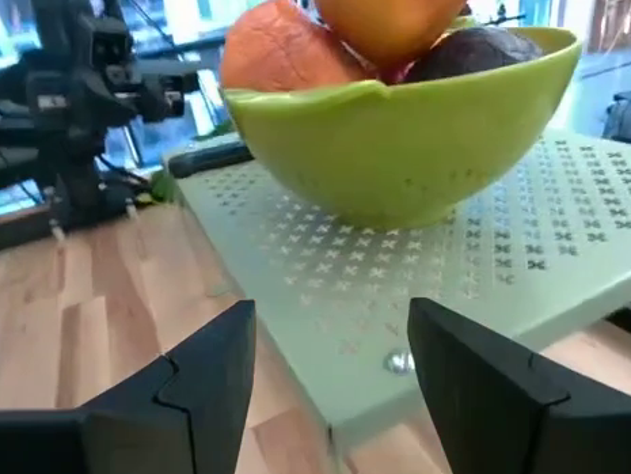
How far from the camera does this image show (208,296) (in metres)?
0.443

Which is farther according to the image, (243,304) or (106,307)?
(106,307)

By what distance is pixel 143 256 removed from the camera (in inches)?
21.22

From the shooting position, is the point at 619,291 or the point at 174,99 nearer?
the point at 619,291

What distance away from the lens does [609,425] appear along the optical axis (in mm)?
49

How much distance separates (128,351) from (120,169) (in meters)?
0.412

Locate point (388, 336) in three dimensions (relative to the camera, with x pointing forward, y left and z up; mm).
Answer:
(143, -24, -32)

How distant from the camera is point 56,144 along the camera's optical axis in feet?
1.920

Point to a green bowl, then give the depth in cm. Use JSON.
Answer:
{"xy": [399, 131], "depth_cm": 13.6}

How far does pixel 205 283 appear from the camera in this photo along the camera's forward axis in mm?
468

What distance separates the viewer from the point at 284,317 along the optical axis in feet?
0.515

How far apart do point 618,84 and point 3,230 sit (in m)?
4.582

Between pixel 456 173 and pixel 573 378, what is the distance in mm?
99

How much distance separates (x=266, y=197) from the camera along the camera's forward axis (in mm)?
261

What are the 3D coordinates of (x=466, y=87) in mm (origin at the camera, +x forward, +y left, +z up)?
(131, -44, 44)

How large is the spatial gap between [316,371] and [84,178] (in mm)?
609

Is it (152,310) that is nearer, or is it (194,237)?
(152,310)

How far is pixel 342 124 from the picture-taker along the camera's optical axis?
13.3cm
